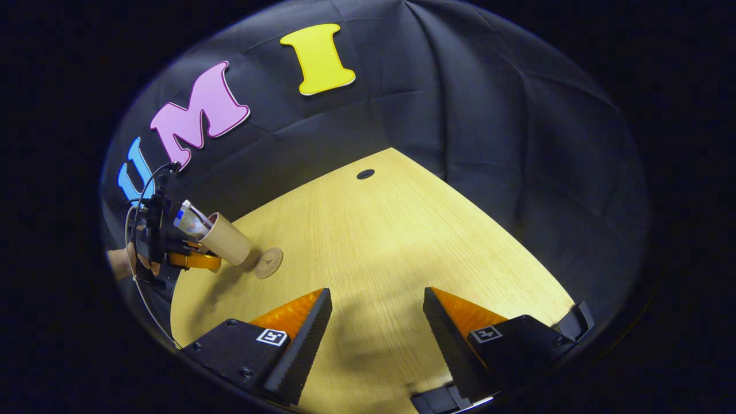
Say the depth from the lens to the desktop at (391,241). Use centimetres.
29.3 centimeters.
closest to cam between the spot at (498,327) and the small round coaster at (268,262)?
The spot at (498,327).
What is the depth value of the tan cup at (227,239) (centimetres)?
26.2 centimeters.
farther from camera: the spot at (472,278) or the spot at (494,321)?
The spot at (472,278).
